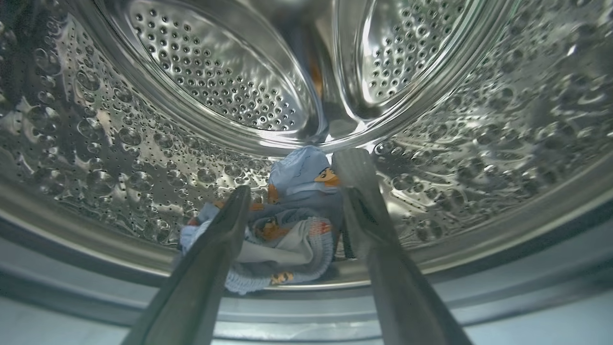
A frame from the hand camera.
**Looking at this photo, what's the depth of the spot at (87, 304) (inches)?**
5

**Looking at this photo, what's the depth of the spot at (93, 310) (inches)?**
5

